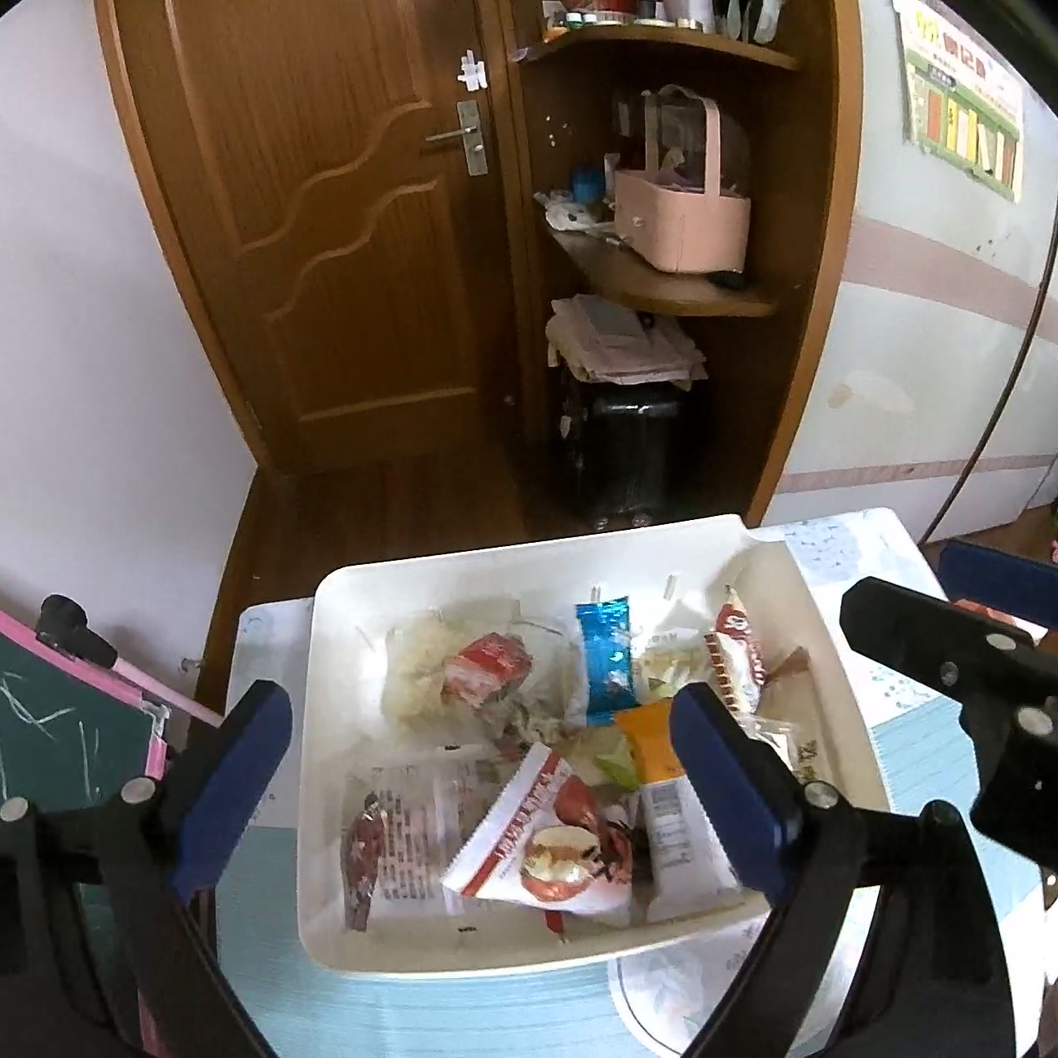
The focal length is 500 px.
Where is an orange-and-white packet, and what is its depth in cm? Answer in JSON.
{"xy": [656, 773], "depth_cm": 23.6}
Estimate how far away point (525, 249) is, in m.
1.047
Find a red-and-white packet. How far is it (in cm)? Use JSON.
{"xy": [544, 846], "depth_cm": 21.4}
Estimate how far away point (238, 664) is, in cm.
38.3
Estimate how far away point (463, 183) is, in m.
0.928
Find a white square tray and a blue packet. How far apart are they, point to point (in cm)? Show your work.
White square tray: pixel (346, 618), depth ≈ 33.4 cm
Blue packet: pixel (604, 659), depth ≈ 29.2 cm
Gap across the image ≈ 16.7 cm
Depth gap = 33.4 − 29.2 = 4.2 cm
Distance = √(gap across the image² + depth gap²) = √(16.7² + 4.2²) = 17.2 cm
